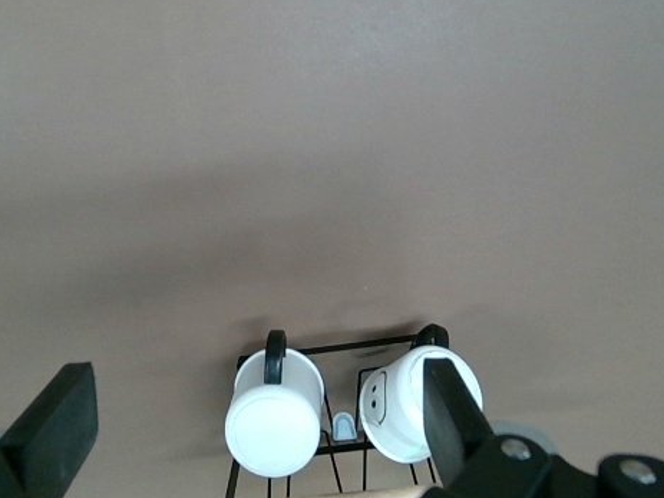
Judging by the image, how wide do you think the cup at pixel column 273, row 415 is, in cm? 8.3 centimeters
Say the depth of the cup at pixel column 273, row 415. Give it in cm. 50.5 centimeters
